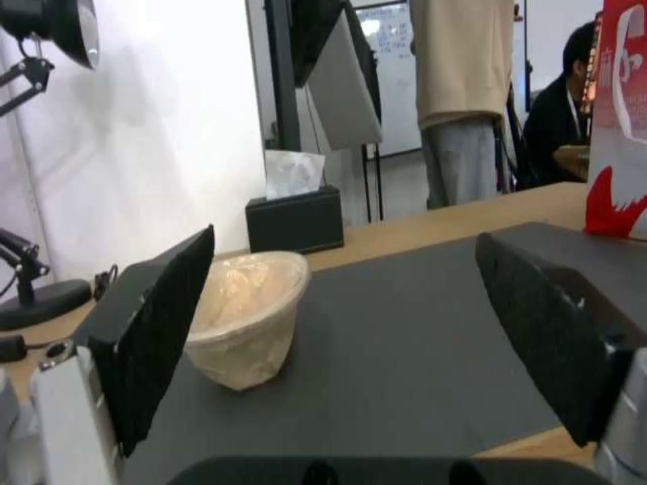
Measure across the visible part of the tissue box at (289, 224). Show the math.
True span: about 19.5 cm
Endpoints: (248, 232), (341, 215)
Apparent span = sqrt((341 - 248)^2 + (232 - 215)^2) = 95 px
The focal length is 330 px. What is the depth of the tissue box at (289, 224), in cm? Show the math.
Distance = focal length * true span / apparent span = 330 * 19.5 / 95 = 67.7 cm
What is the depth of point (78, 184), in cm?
77.1
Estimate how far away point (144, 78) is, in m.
0.757
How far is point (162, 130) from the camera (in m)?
0.778
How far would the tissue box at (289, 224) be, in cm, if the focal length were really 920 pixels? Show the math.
Distance = focal length * true span / apparent span = 920 * 19.5 / 95 = 188.8 cm
